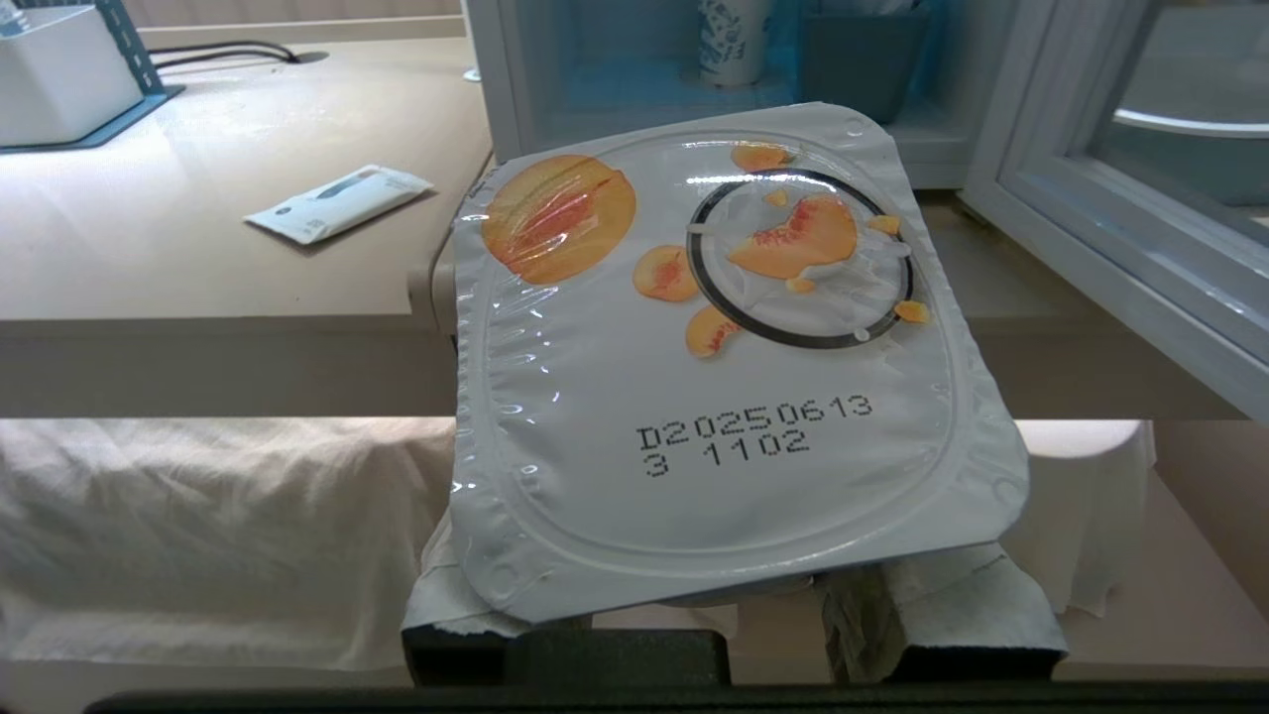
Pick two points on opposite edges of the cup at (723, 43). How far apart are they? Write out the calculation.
Real size ~ 5.3 cm
Edges: (700, 43), (765, 43)
Apparent size = 765 - 700 = 65 px
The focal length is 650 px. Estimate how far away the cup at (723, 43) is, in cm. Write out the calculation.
Depth = focal length * real size / apparent size = 650 * 5.3 / 65 = 53.0 cm
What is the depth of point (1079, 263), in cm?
36.4
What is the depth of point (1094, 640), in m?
0.729
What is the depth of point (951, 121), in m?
0.471
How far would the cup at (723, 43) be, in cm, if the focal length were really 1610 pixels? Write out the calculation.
Depth = focal length * real size / apparent size = 1610 * 5.3 / 65 = 131.3 cm
